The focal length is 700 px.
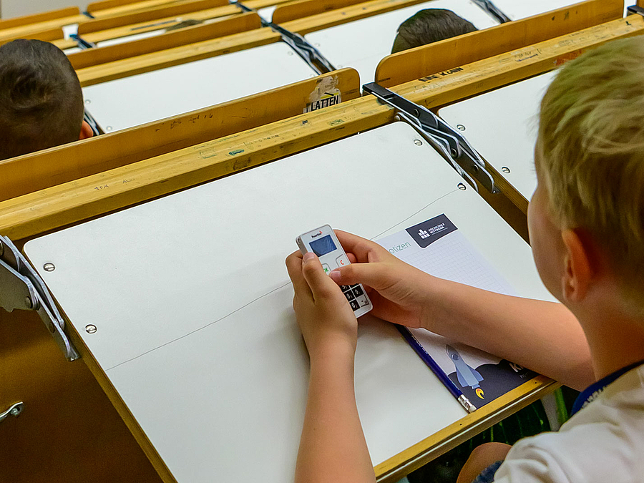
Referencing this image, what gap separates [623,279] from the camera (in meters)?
0.71

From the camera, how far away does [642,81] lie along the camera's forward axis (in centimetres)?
65

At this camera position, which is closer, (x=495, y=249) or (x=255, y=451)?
(x=255, y=451)

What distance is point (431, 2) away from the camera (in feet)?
8.18

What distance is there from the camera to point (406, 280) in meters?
1.01

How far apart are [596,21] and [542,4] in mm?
641

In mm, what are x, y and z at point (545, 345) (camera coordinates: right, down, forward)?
(324, 151, 1024)

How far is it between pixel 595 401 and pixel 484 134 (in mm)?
726

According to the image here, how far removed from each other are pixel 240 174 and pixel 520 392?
0.56 metres

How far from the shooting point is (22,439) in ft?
4.22

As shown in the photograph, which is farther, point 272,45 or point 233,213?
point 272,45

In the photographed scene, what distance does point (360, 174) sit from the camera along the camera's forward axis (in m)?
1.23

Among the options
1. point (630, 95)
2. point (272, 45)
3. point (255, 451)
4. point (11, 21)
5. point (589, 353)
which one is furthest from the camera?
point (11, 21)

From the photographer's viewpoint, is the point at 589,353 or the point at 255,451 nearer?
the point at 255,451

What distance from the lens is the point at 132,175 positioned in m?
1.11

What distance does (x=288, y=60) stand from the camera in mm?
2004

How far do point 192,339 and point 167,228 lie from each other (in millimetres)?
195

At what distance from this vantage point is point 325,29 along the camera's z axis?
222 cm

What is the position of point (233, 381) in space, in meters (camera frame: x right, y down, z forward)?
(-0.12, 0.19, 0.93)

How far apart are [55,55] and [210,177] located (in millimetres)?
502

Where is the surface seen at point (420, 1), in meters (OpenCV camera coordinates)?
(0.36, -0.87, 2.54)

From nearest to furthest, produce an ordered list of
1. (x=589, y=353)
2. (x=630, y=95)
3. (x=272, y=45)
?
1. (x=630, y=95)
2. (x=589, y=353)
3. (x=272, y=45)

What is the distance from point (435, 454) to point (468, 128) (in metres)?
0.69
